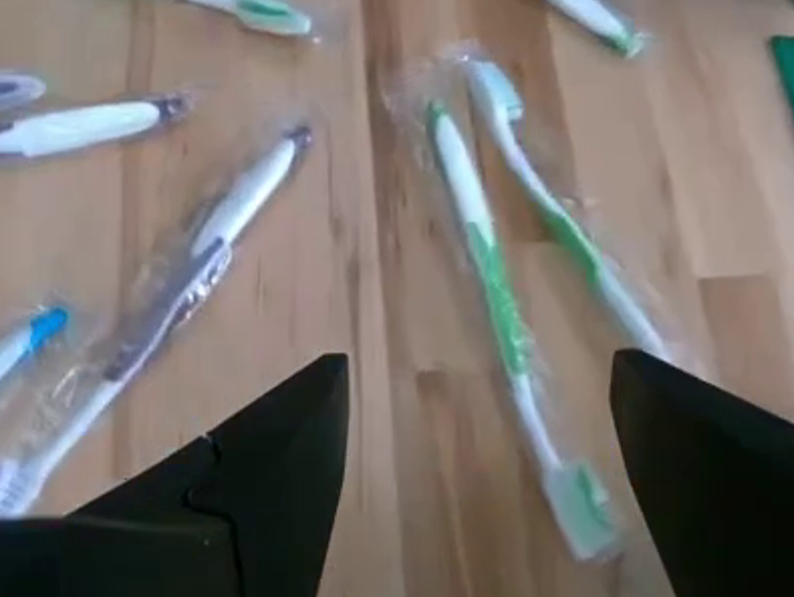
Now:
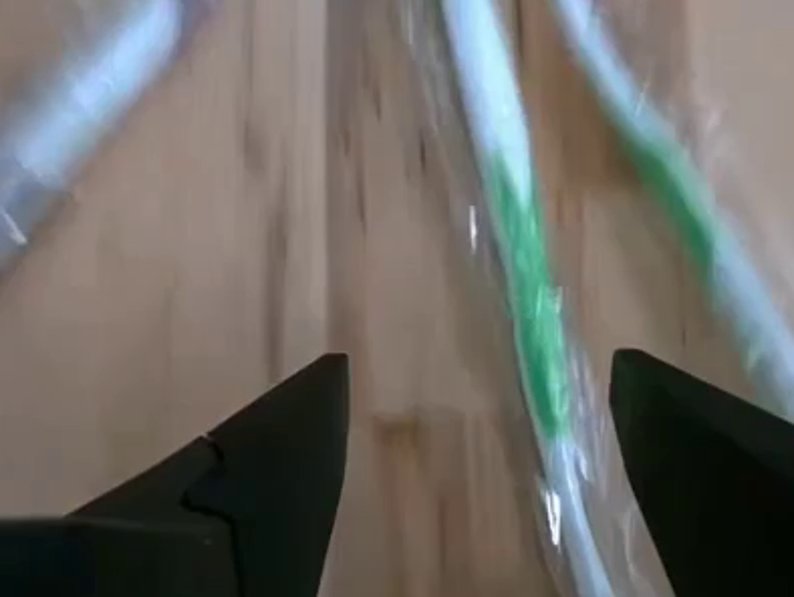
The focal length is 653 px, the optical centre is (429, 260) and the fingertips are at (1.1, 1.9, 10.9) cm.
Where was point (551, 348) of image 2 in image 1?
[513, 328]
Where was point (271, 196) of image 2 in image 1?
[348, 253]
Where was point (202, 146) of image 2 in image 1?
[307, 226]
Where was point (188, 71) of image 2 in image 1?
[296, 185]
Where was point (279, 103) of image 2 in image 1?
[349, 200]
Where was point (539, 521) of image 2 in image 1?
[516, 429]
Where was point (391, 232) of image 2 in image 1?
[417, 269]
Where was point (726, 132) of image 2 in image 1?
[599, 207]
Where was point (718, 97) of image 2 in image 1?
[593, 188]
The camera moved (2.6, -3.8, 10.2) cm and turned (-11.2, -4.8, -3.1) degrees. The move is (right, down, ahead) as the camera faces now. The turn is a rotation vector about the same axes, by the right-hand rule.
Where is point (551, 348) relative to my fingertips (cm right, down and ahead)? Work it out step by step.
In image 1: (513, 328)
Lens distortion: small
With the camera's turn undone = (513, 328) rotated by (11.2, 4.8, 3.1) degrees = (569, 206)
Shift in y = 206 - 348 = -142 px
Pixels from centre = 206 - 260 = -54 px
Depth = (focal length * move down - pixels from centre * move ahead) / shift = (653 * (-3.8) - (-54) * 10.2) / (-142) = (-2481.4 - (-550.8)) / (-142) = -1930.6 / (-142) = 13.6 cm
Right of the camera = (x - centre x) * depth / focal length = (551 - 429) * 13.6 / 653 = 2.5 cm
Down from the camera = (y - centre y) * depth / focal length = (348 - 260) * 13.6 / 653 = 1.8 cm
Offset = (right, down, depth) - fingertips = (2.5, 1.8, 13.6) - (1.1, 1.9, 10.9) = (1.4, -0.1, 2.7) cm
Between the fingers? no
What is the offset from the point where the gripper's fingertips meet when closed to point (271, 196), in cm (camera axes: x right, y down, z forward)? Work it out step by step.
In image 1: (348, 253)
Lens distortion: small
With the camera's turn undone = (348, 253) rotated by (11.2, 4.8, 3.1) degrees = (406, 121)
Shift in x = 406 - 271 = 135 px
Pixels from centre = 406 - 429 = -23 px
Depth = (focal length * move right - pixels from centre * move ahead) / shift = (653 * 2.6 - (-23) * 10.2) / 135 = (1697.8 - (-234.6)) / 135 = 1932.4 / 135 = 14.3 cm
Right of the camera = (x - centre x) * depth / focal length = (271 - 429) * 14.3 / 653 = -3.5 cm
Down from the camera = (y - centre y) * depth / focal length = (196 - 260) * 14.3 / 653 = -1.4 cm
Offset = (right, down, depth) - fingertips = (-3.5, -1.4, 14.3) - (1.1, 1.9, 10.9) = (-4.6, -3.3, 3.4) cm
Between the fingers? no
